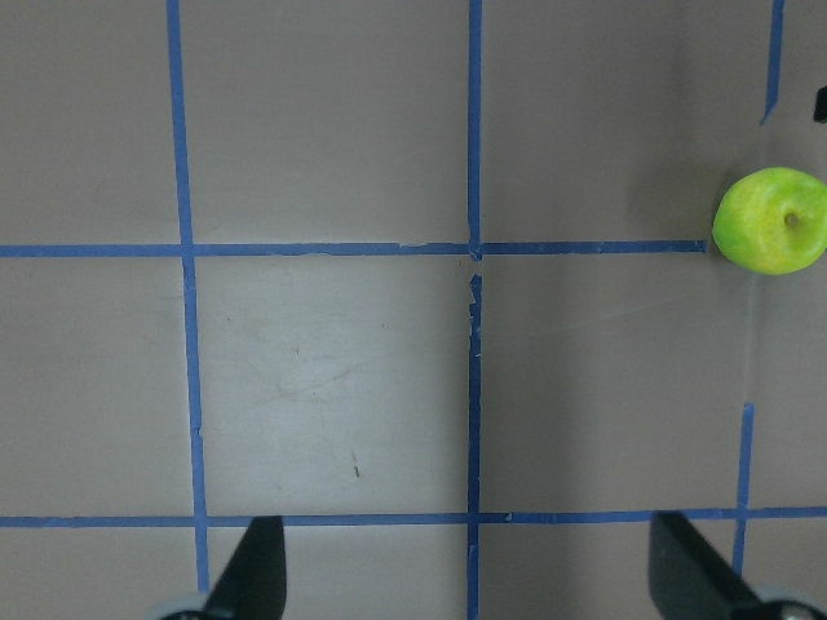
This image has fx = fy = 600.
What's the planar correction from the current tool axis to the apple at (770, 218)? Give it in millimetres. 243 mm to the right / 94 mm up
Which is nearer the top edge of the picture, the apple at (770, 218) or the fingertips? the apple at (770, 218)
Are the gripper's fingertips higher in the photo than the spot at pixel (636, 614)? yes
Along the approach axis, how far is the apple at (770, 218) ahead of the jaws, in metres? roughly 0.290 m
